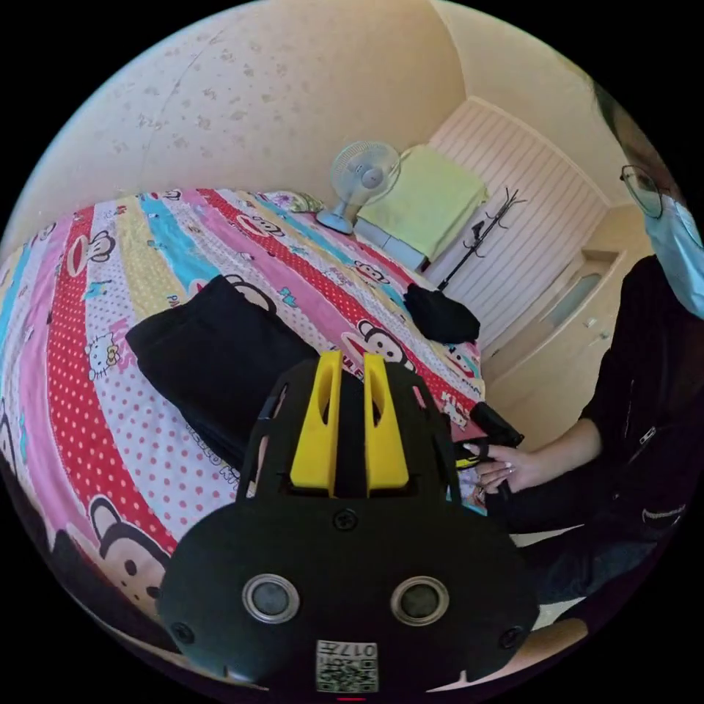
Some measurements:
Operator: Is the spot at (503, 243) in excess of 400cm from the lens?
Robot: no
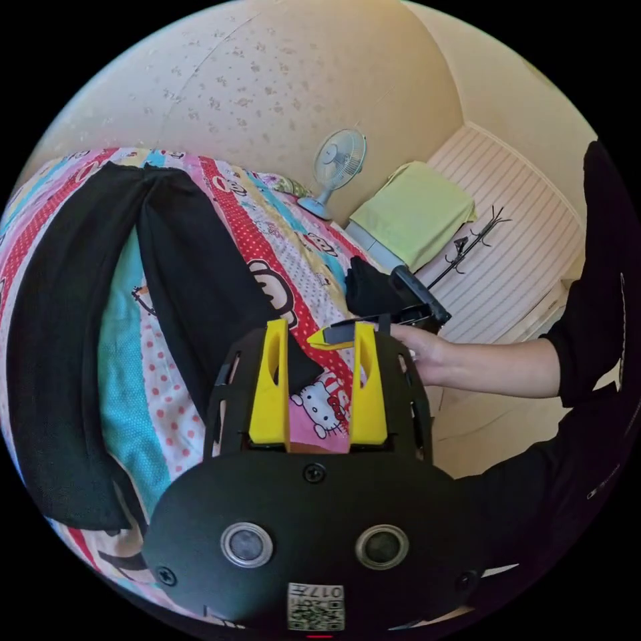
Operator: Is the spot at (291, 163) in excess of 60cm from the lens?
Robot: yes
